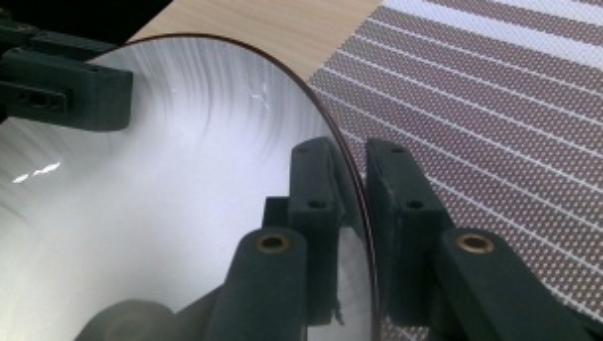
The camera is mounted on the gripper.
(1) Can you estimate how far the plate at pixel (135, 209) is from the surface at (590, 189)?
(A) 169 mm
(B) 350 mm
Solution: A
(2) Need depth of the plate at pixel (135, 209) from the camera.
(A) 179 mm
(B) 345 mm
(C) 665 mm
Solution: A
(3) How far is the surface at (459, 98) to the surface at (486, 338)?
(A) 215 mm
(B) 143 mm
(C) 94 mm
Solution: B
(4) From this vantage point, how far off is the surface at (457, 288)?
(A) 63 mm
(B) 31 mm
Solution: A
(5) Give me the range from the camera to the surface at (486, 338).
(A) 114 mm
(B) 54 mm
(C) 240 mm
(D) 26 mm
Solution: B
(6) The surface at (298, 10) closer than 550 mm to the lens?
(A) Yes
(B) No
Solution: A
